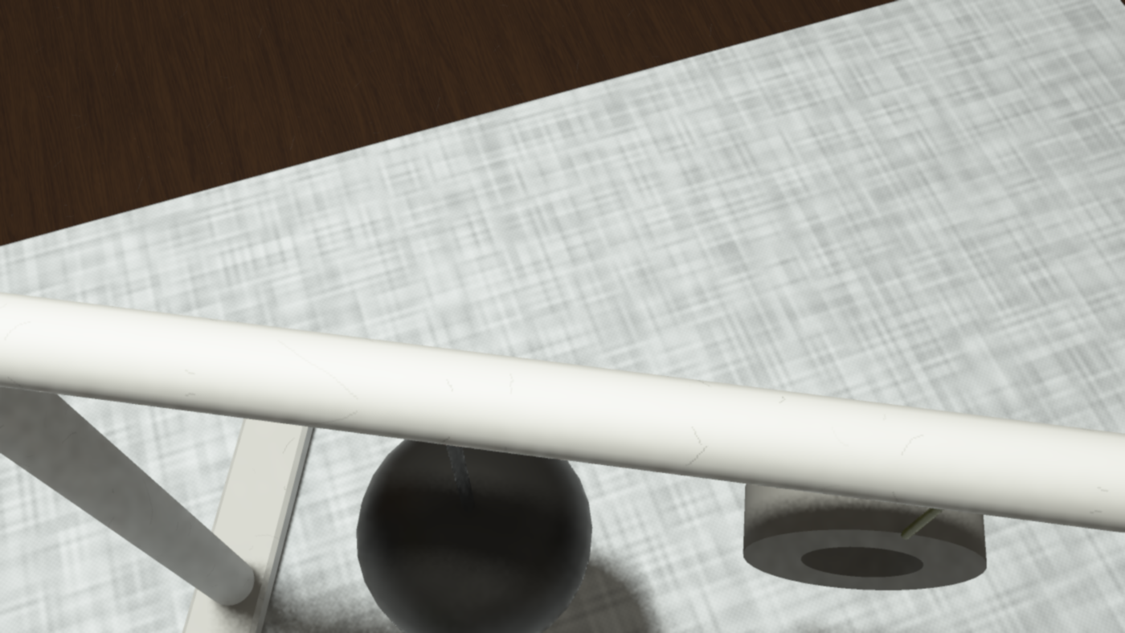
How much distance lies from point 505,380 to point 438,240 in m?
0.33

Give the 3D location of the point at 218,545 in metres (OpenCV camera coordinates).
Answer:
(-0.130, 0.086, 0.391)

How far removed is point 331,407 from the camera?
8.01 inches

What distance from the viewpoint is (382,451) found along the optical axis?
0.48 m

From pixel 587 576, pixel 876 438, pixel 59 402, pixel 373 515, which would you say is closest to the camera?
pixel 876 438

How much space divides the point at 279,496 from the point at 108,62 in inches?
53.18

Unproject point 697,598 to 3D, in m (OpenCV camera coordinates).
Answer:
(0.058, 0.122, 0.448)

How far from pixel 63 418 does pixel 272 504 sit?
195mm

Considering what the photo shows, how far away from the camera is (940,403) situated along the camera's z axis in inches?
19.30

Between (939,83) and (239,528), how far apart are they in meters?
0.43

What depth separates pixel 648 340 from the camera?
0.50 meters

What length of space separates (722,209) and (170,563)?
314 mm

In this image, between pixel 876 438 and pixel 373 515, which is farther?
pixel 373 515

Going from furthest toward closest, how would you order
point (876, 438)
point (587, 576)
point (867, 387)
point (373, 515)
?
point (867, 387) > point (587, 576) > point (373, 515) > point (876, 438)

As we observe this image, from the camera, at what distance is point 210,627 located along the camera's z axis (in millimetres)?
429

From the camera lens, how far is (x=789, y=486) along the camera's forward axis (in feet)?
0.67

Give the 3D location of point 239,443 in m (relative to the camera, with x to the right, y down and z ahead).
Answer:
(-0.145, 0.057, 0.465)

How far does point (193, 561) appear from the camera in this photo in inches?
14.67

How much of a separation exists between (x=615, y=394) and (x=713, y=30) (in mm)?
1517

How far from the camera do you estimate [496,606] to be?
0.928 feet

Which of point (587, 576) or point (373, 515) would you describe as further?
point (587, 576)

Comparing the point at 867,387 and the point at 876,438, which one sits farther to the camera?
the point at 867,387

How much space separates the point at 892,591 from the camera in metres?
0.45
